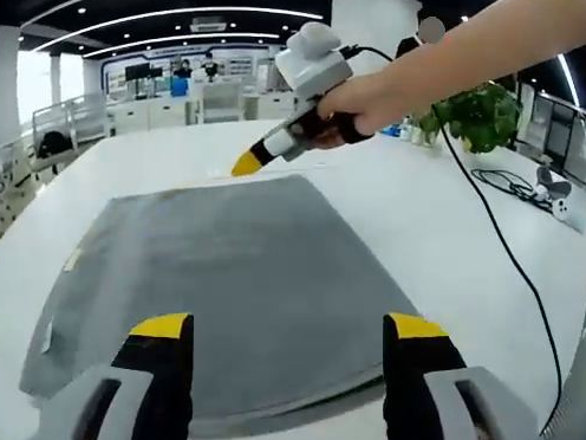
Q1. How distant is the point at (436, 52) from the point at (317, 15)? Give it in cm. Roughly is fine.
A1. 597 centimeters

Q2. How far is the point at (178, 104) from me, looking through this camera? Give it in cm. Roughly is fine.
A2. 221 centimeters

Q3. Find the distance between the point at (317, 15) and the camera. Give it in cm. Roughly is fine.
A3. 421 centimeters

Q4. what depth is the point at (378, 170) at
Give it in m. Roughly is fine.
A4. 0.53 meters

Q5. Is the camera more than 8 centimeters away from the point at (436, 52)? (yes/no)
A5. yes

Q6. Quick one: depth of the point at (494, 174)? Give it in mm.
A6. 624 millimeters

